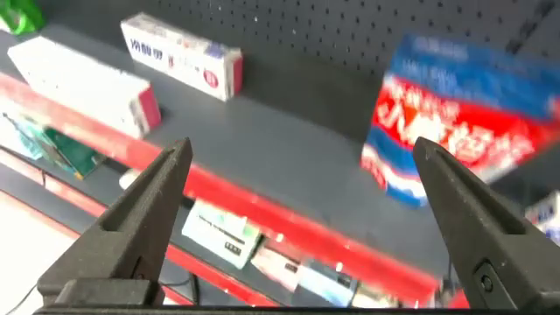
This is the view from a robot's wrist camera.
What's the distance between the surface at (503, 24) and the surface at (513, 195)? About 8.5 in
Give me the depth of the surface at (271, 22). About 20.1 in
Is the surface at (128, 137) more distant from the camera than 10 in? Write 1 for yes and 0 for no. 1
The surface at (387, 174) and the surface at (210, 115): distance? About 9.4 in
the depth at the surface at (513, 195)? About 14.1 in
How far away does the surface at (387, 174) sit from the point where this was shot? About 12.8 in
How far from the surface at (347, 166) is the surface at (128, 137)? About 10.7 in
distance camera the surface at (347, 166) About 14.2 in
